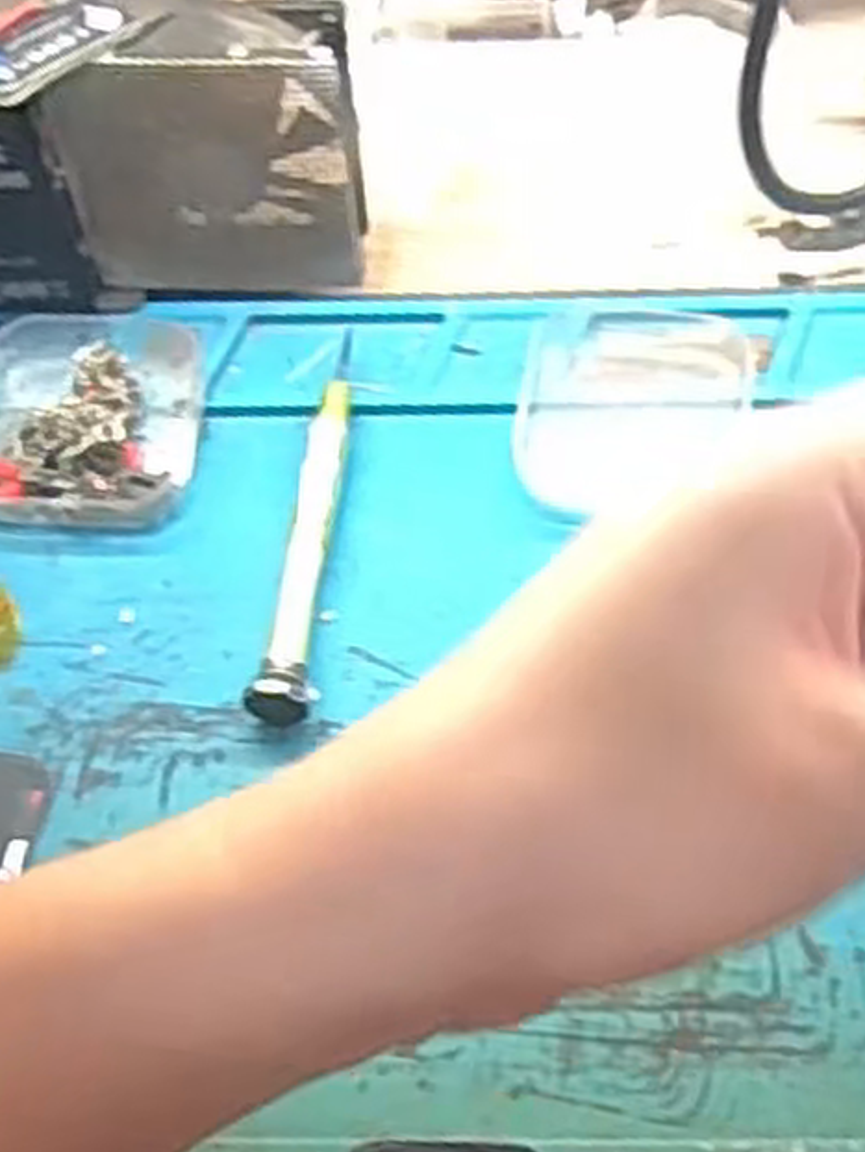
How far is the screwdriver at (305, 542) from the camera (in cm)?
39.5
